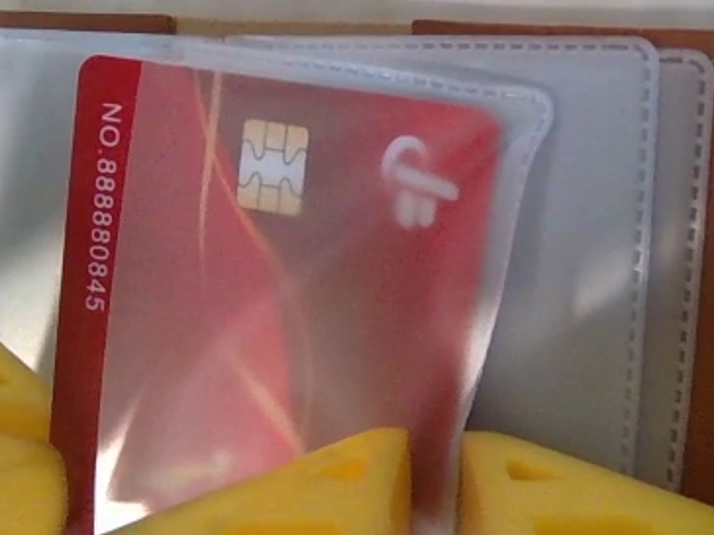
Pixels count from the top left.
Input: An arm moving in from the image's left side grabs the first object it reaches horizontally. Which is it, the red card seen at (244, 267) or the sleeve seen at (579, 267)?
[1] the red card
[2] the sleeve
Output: [1] the red card
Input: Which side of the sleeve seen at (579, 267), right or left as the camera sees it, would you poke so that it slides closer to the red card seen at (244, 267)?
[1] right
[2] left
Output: [1] right
